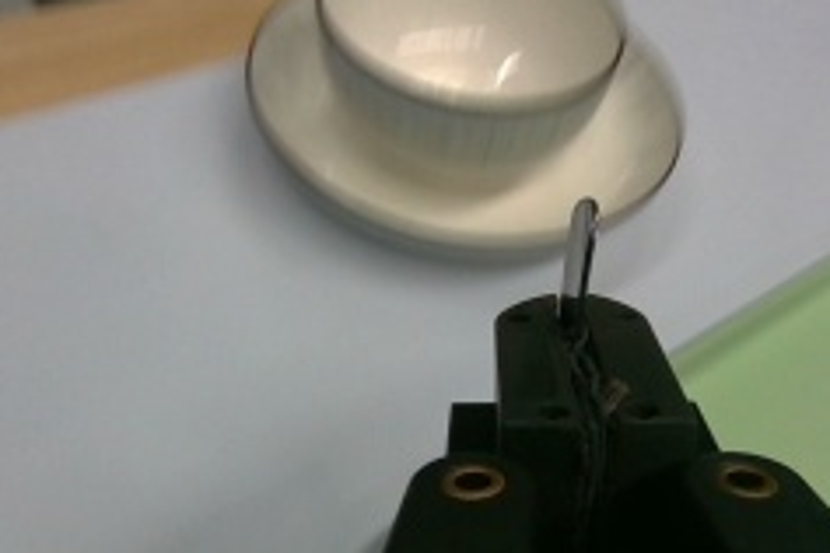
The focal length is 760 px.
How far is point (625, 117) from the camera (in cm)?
33.6
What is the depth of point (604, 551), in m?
0.085
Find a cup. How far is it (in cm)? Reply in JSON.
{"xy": [471, 19], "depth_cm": 32.0}
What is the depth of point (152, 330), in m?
0.260
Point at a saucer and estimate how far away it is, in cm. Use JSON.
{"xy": [614, 162], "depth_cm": 32.3}
